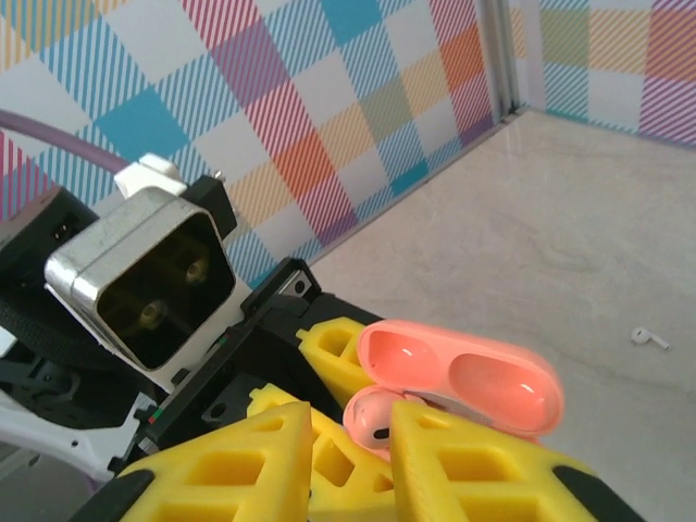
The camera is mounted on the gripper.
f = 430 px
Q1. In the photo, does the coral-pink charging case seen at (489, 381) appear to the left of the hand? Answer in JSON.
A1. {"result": false}

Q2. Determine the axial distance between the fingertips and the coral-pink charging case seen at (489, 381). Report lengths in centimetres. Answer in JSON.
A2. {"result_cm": 2.0}

